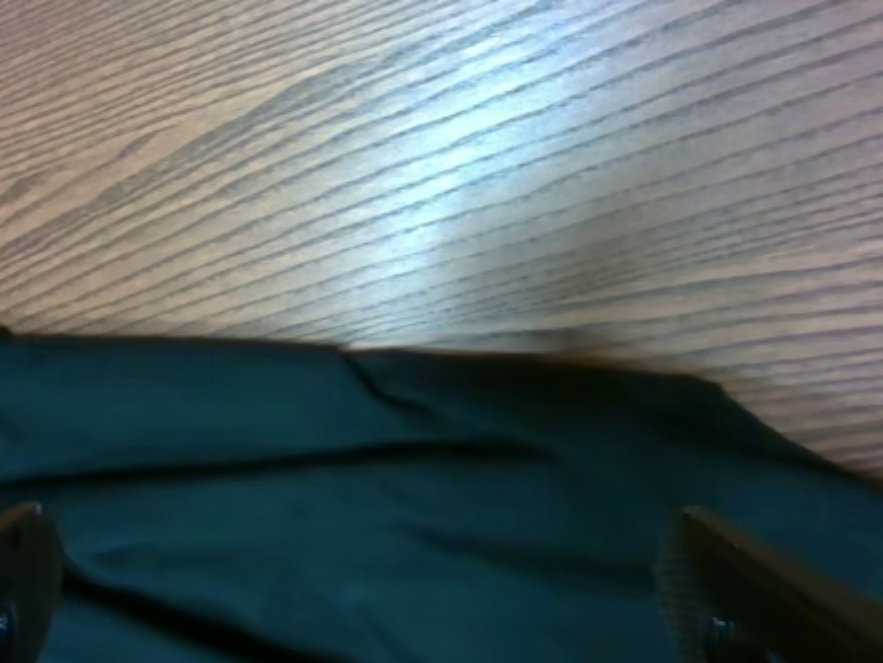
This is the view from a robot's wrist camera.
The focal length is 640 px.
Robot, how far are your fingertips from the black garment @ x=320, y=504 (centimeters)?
22.7 cm
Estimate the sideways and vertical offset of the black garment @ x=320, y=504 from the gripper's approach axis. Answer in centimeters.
left: 1.9 cm; down: 14.7 cm
